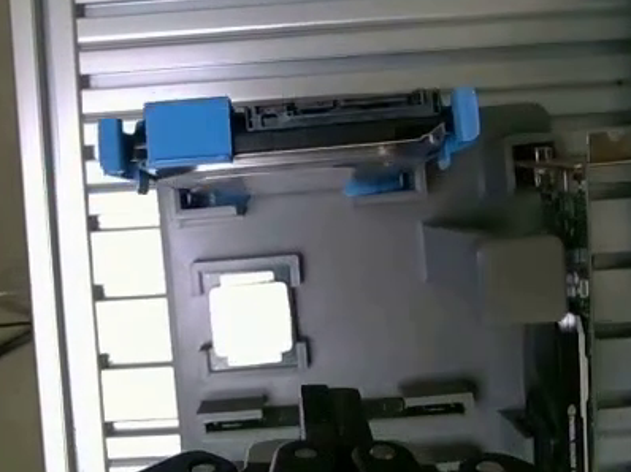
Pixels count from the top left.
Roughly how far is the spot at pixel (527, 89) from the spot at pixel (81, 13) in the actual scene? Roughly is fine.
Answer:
0.25 m
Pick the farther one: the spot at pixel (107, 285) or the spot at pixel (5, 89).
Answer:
The spot at pixel (5, 89)
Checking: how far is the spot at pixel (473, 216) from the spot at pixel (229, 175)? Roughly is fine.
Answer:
0.17 m
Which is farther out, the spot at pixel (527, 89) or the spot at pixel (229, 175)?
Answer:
The spot at pixel (527, 89)
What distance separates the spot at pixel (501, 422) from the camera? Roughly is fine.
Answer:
0.35 m
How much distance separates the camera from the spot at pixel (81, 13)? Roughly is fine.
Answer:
0.34 m
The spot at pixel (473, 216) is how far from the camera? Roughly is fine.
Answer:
0.34 m
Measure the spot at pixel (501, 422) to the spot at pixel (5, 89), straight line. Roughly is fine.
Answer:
1.13 m
